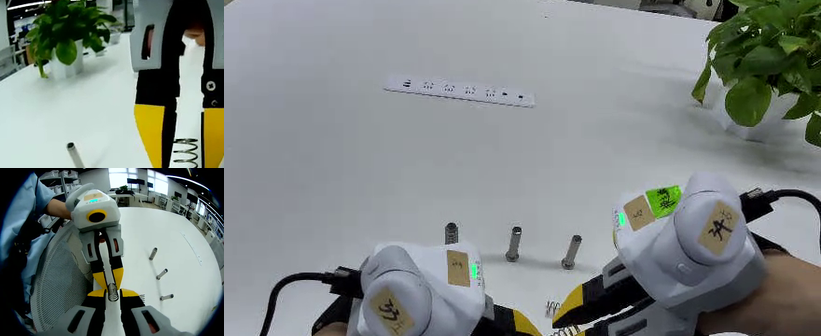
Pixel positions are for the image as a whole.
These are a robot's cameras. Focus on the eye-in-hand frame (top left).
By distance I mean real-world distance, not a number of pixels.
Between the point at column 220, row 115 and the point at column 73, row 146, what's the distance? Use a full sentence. The actual distance between the point at column 220, row 115 and the point at column 73, row 146 is close to 18.0 cm.
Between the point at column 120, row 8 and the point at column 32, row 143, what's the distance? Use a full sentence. The actual distance between the point at column 120, row 8 and the point at column 32, row 143 is close to 620.5 cm.
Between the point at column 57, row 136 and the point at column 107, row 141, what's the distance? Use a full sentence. The actual distance between the point at column 57, row 136 and the point at column 107, row 141 is close to 11.5 cm.
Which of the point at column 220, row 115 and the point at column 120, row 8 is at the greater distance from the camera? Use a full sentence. Of the point at column 220, row 115 and the point at column 120, row 8, the more distant from the viewpoint is the point at column 120, row 8.
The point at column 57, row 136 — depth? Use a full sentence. Along the camera's viewing axis, the point at column 57, row 136 is 34.8 cm out.
